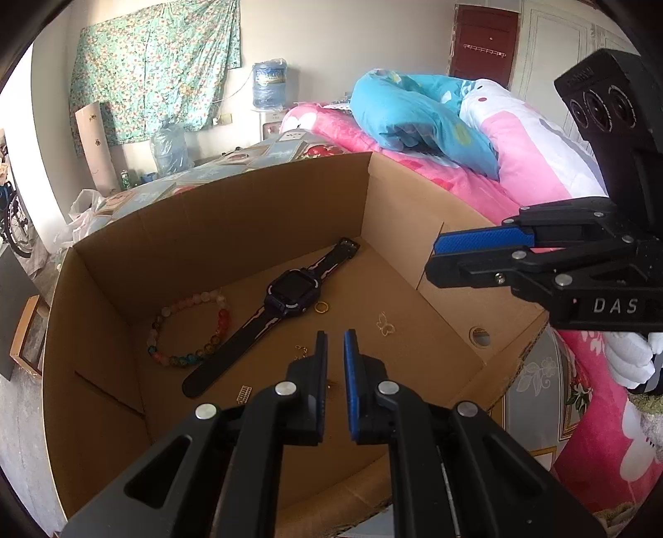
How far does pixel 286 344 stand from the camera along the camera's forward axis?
0.684 feet

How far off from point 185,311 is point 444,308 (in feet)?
0.816

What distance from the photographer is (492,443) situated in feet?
0.163

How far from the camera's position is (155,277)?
0.621 ft

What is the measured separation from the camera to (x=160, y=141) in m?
1.259

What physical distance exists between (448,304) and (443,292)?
0.042ft

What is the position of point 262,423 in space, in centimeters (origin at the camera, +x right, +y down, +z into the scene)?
(-2.0, 4.1, 6.2)

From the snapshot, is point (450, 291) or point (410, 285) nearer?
point (450, 291)

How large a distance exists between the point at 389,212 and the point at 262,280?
0.147 metres

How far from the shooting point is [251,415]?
6.5 cm

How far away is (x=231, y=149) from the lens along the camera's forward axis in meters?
1.749

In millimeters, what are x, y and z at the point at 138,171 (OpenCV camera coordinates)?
(-1479, -819, 1399)

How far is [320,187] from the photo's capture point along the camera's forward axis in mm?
235

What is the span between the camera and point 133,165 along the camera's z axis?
4.410 feet

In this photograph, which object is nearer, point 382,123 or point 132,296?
point 132,296

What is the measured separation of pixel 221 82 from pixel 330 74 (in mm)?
879

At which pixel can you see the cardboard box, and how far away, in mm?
[256,215], 217 mm

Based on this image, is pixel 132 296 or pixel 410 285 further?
pixel 410 285

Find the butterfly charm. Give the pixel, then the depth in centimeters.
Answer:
(385, 324), 23.0 centimeters
